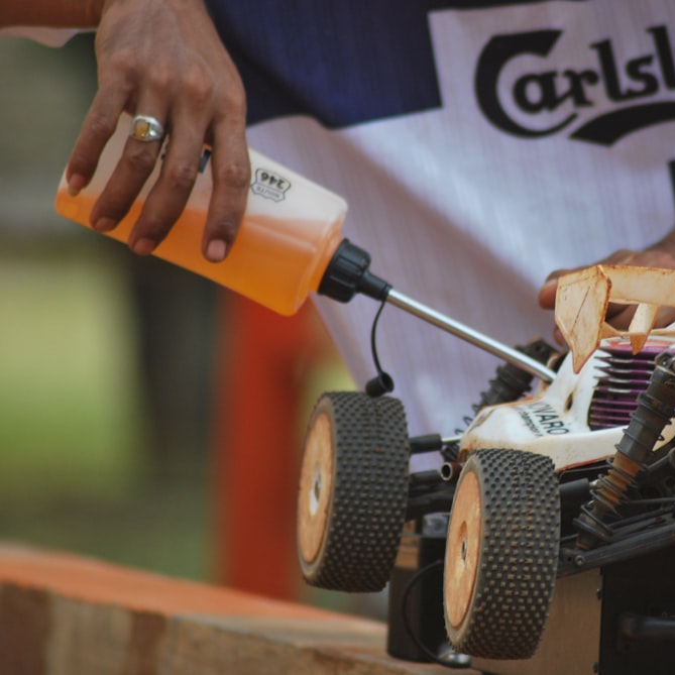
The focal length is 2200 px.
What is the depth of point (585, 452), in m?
1.130
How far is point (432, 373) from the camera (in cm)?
155.4
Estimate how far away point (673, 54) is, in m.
1.485
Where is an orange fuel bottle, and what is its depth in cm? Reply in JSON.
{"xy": [273, 244], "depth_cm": 129.1}
